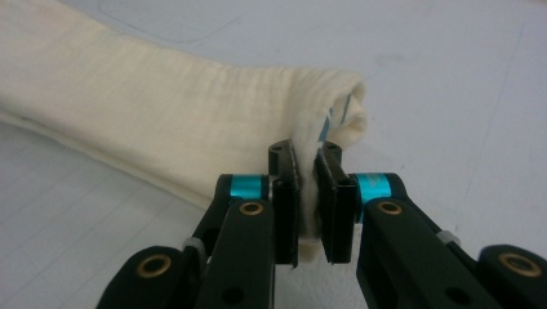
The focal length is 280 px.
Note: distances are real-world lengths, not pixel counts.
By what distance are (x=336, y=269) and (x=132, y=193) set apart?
104mm

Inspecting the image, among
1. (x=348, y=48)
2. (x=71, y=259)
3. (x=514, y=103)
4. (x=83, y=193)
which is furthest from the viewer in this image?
(x=348, y=48)

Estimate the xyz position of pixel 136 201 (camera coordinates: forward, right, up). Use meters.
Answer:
(0.138, -0.068, -0.024)

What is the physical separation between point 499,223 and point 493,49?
148 mm

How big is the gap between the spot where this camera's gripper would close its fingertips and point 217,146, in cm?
5.6

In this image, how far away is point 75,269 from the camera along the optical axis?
11.9 cm

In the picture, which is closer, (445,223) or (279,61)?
(445,223)

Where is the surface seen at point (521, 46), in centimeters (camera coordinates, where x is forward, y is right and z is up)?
(20.5, 18.3, 7.9)

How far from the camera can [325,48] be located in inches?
8.42

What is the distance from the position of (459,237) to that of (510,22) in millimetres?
210

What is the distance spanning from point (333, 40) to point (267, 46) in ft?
0.171

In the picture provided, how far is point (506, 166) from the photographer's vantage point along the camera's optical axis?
0.143 meters

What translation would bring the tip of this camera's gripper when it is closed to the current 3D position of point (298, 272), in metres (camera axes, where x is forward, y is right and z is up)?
(0.003, 0.002, -0.042)

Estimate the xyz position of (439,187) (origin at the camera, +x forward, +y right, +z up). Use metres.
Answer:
(0.137, 0.082, -0.016)

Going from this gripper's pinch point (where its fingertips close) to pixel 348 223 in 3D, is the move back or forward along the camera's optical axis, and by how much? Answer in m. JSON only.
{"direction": "back", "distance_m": 0.037}

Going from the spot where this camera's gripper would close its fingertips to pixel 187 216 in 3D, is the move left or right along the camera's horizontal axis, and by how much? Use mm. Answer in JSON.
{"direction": "left", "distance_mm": 49}

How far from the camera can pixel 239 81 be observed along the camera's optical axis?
0.584 ft

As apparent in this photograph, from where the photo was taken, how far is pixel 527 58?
0.647 ft

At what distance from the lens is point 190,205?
13.2 cm

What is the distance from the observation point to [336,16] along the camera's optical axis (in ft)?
0.798

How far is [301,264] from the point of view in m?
0.112

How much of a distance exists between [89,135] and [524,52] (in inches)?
11.59

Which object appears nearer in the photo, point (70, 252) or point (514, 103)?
point (70, 252)

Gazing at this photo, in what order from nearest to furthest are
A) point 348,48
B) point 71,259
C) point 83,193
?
point 71,259 < point 83,193 < point 348,48

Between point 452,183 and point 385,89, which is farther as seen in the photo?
point 385,89

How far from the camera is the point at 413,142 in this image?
0.155 metres

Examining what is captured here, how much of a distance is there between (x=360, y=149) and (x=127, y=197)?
12.3 cm
